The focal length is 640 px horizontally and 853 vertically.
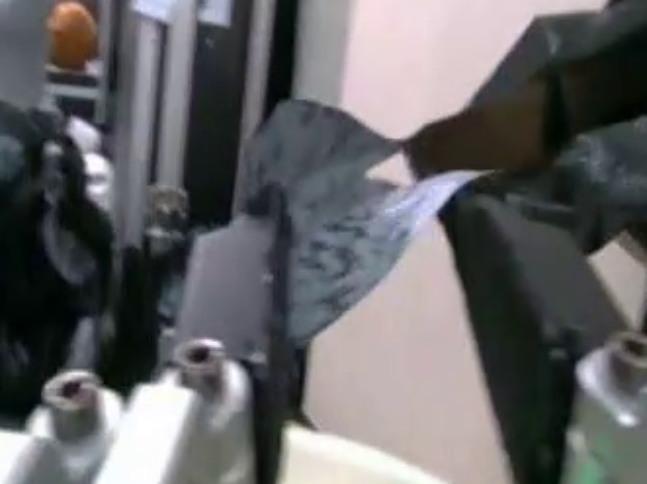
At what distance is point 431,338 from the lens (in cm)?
65.0

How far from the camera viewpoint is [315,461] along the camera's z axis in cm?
31.1

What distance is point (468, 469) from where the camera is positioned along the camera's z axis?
60.1 centimetres

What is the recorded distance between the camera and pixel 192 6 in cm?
110.6

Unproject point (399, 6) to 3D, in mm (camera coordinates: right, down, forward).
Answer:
(83, -195, 700)

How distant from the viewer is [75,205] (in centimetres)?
90.8

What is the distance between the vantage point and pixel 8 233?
87.6 cm

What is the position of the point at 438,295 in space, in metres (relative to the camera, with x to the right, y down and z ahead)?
(0.114, 0.040, 0.641)

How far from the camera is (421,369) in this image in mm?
661

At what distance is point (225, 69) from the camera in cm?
116.1

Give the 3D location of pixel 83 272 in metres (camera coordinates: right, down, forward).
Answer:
(-0.349, 0.033, 0.905)

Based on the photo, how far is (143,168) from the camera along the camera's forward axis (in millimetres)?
1159
